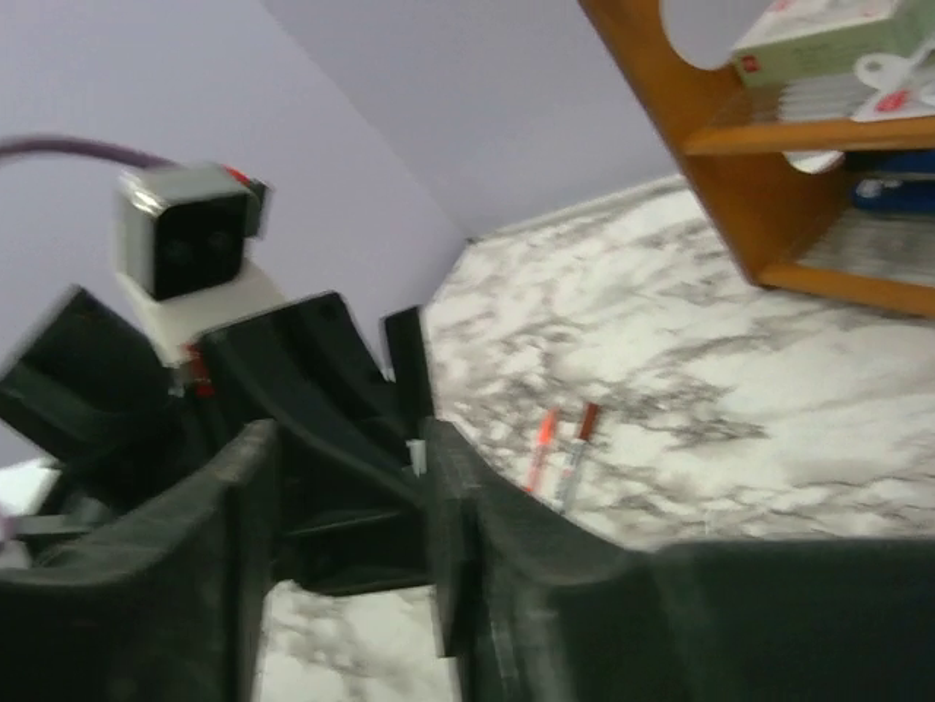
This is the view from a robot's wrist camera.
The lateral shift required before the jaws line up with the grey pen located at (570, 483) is 16.6cm to the right.
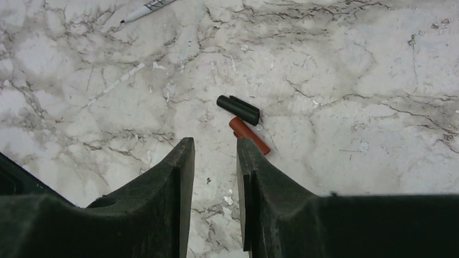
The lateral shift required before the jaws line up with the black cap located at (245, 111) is 2.1cm to the right.
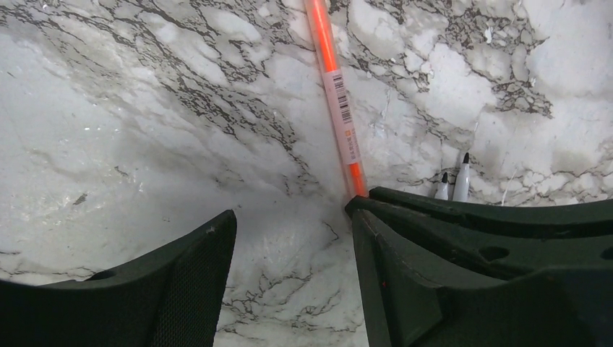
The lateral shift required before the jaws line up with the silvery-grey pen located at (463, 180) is 11.0cm to the right.
